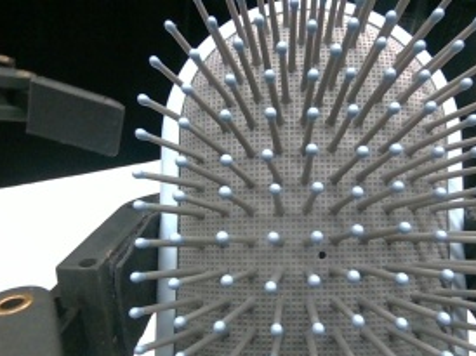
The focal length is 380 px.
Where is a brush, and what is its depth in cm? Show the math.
Pixel: (317, 301)
Edge pixels: (134, 207), (464, 207)
Size in pixels = 464 - 134 = 330 px
Physical size: about 7.1 cm
Depth = focal length * physical size / size in pixels = 380 * 7.1 / 330 = 8.2 cm
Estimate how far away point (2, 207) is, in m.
0.38
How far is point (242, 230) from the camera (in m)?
0.08
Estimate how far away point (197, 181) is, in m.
0.08
